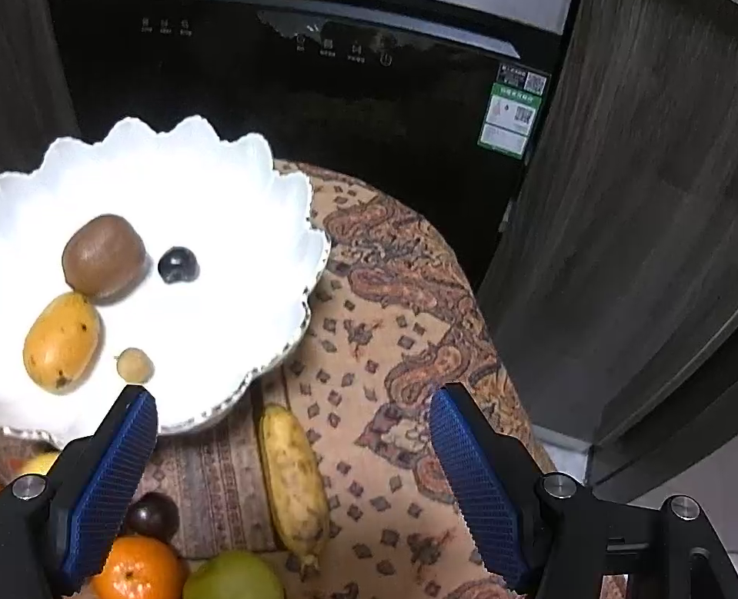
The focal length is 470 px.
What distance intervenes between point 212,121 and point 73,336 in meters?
0.339

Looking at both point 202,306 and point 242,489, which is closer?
point 242,489

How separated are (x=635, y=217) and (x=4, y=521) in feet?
1.647

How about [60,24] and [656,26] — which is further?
[60,24]

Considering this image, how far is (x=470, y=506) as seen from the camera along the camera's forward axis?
9.1cm

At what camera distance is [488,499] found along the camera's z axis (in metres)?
0.084

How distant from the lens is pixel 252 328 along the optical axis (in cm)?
30.6

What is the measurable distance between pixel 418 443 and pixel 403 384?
0.042 m

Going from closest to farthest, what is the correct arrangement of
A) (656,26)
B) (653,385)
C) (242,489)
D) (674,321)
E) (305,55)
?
(242,489), (656,26), (305,55), (674,321), (653,385)

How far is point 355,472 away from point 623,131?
352 millimetres

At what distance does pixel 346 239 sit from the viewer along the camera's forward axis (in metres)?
0.386

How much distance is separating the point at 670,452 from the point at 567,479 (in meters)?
0.637

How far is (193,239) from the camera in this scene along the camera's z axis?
353mm

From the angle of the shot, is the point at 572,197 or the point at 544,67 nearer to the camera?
the point at 544,67

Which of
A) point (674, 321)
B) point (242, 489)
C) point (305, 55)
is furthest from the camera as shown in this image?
point (674, 321)

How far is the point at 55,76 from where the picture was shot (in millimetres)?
503

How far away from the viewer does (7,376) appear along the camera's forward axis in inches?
9.60

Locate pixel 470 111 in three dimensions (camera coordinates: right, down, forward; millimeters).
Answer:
(96, -166, 400)

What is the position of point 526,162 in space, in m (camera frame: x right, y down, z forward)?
(0.153, -0.125, 0.420)

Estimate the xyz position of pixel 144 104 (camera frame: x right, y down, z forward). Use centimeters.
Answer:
(-27.4, -24.2, 50.7)

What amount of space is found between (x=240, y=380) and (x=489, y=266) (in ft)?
1.197

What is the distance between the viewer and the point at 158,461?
0.841 ft

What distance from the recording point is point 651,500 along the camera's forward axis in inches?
21.69
